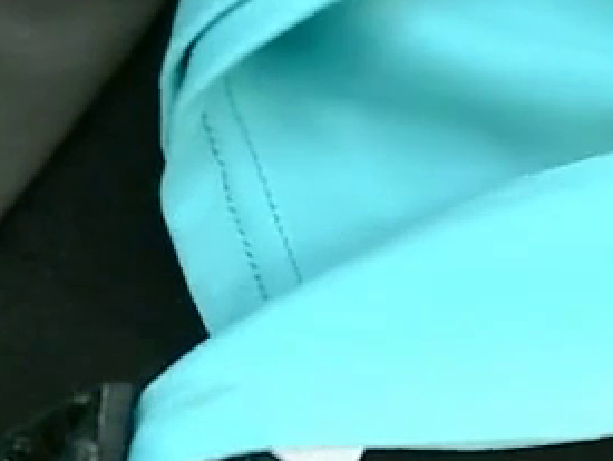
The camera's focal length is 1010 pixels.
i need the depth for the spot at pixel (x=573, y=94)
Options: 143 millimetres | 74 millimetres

143 millimetres

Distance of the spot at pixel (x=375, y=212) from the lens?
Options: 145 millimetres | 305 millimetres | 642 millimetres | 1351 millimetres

145 millimetres

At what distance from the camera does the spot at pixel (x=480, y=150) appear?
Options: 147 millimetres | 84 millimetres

147 millimetres

